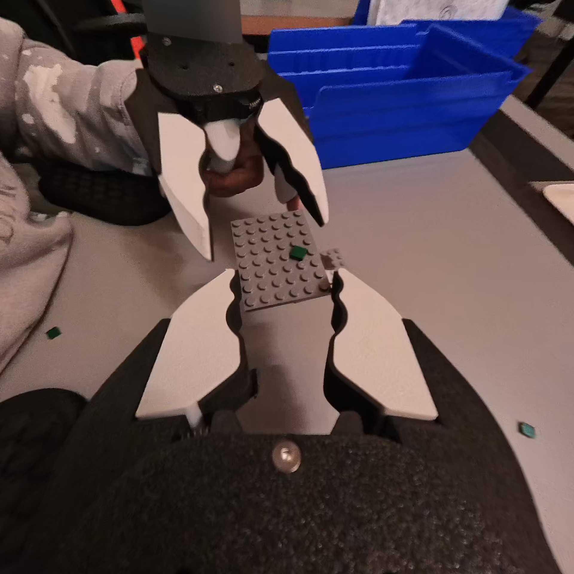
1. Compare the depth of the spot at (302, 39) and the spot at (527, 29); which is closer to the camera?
the spot at (302, 39)
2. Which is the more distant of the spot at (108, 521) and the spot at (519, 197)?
the spot at (519, 197)
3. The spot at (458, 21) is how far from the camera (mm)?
about 418 millimetres
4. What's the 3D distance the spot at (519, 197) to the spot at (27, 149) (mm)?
about 635 millimetres
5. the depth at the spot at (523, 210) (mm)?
about 313 millimetres
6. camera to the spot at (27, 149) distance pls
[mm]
about 293 millimetres
